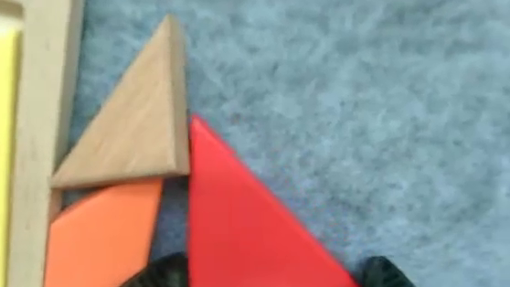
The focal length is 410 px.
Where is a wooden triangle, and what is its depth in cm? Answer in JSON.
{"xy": [135, 137], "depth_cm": 8.8}
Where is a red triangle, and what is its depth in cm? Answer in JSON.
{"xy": [254, 274], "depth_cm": 10.3}
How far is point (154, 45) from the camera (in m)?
0.09
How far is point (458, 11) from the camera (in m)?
0.09
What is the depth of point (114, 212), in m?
0.10
